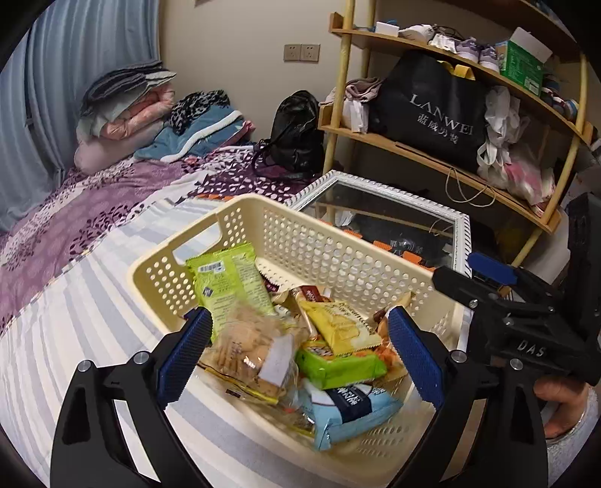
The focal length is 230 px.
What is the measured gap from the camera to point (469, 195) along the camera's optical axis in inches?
20.23

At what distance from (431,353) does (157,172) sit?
1.025m

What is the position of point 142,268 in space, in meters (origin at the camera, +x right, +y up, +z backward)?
(-0.159, -0.023, -0.198)

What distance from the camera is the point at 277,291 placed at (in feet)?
0.969

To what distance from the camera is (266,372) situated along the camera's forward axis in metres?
0.123

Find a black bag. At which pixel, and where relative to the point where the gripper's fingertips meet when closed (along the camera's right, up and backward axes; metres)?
(432, 105), offset (0.335, 0.385, -0.294)

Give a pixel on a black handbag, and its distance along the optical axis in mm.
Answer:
(297, 131), 720 mm

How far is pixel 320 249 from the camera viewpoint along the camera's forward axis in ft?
0.874

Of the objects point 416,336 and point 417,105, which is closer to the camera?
point 416,336

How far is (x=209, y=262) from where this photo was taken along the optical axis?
0.799 ft

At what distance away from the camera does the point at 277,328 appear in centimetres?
15.8

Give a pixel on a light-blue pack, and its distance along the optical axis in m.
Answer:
(353, 409), 0.131 m

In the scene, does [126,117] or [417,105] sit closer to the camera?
[417,105]

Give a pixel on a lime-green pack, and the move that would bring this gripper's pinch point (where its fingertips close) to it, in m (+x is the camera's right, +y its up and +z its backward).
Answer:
(338, 364), offset (0.031, -0.054, -0.026)

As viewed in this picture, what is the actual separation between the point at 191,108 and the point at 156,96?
27.5cm

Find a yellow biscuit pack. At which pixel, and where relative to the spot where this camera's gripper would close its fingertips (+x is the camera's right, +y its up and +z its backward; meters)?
[342, 327], offset (0.040, -0.037, -0.065)

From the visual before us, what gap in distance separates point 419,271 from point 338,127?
1.795 ft

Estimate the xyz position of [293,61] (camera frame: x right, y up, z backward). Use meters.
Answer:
(-0.018, 0.804, -0.765)

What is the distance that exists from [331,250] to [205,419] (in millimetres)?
232

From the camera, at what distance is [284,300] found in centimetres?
25.0

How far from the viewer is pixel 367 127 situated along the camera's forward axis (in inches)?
23.63

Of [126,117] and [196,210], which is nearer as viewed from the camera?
[196,210]

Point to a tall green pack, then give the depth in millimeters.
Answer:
(233, 278), 231 millimeters
